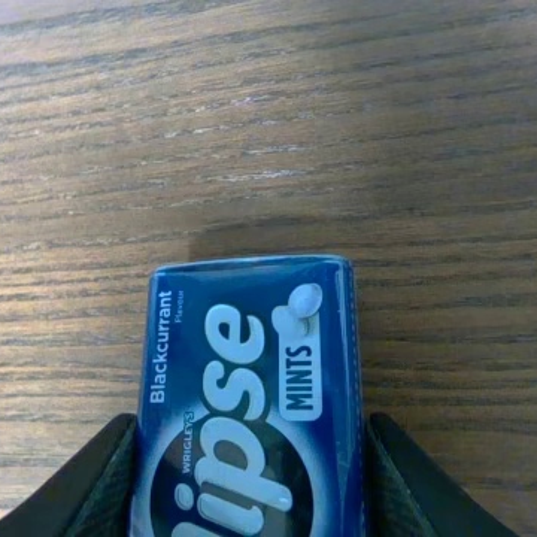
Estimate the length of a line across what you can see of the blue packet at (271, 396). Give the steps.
True size: about 3.8 cm
Edges: (140, 396), (360, 396)
Size in the image = 360 - 140 = 220 px
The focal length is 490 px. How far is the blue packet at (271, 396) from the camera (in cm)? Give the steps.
Depth = focal length * true size / size in the image = 490 * 3.8 / 220 = 8.5 cm
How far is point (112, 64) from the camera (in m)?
0.130
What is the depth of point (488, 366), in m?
0.099
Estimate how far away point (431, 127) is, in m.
0.108
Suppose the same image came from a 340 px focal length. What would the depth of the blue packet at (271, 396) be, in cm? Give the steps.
Depth = focal length * true size / size in the image = 340 * 3.8 / 220 = 5.9 cm
